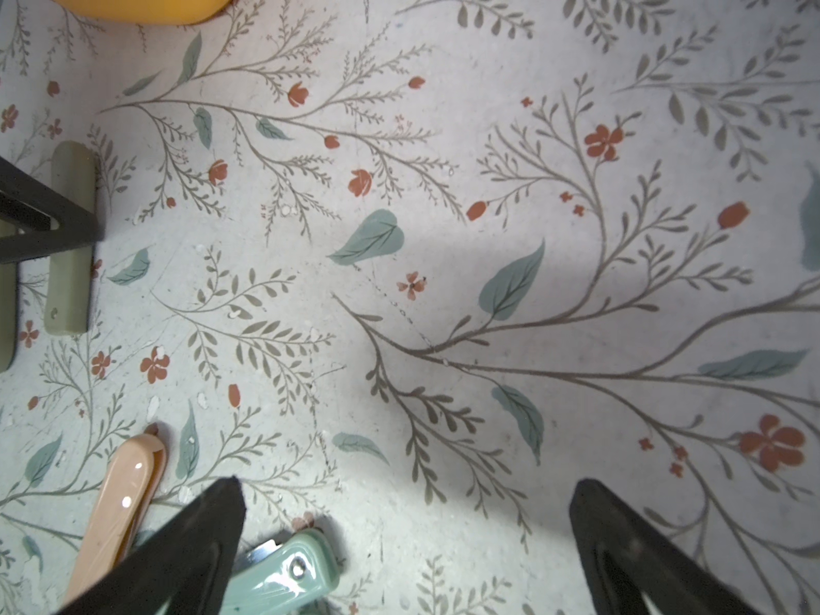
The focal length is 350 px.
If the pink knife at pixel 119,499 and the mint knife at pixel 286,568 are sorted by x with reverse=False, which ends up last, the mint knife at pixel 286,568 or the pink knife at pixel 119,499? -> The mint knife
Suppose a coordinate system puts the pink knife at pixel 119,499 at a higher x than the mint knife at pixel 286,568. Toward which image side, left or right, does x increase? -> Left
